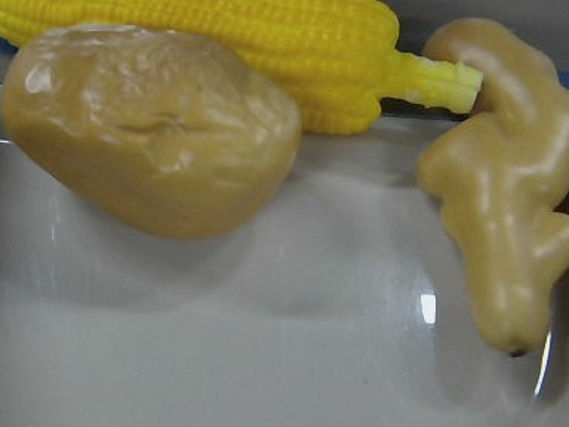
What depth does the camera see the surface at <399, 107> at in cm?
Roughly 27 cm
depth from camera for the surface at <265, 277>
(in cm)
Roughly 23 cm
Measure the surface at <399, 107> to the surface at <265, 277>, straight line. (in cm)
Roughly 9 cm
